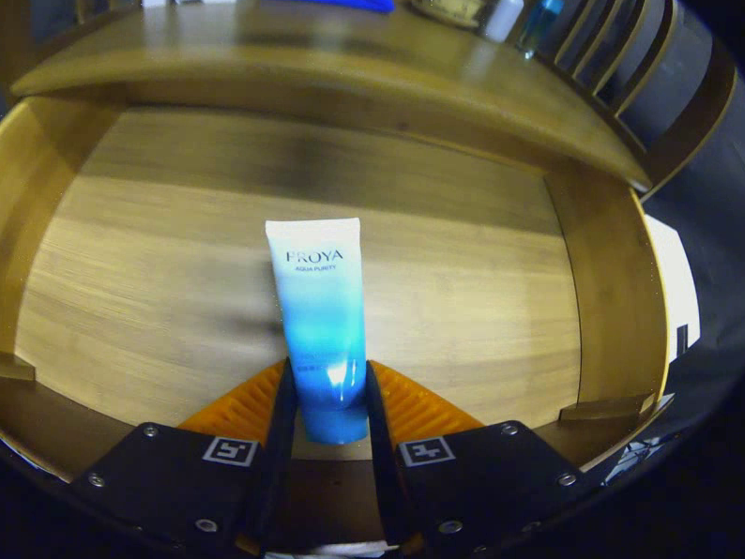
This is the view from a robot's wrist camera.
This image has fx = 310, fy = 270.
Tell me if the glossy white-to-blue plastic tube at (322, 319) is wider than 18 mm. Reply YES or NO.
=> YES
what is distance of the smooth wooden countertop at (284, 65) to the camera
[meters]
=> Close to 0.128 m.
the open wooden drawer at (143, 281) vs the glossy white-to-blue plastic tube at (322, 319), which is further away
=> The open wooden drawer is farther.
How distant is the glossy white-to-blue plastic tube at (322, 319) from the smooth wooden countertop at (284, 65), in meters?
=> I'd say 0.136 m.
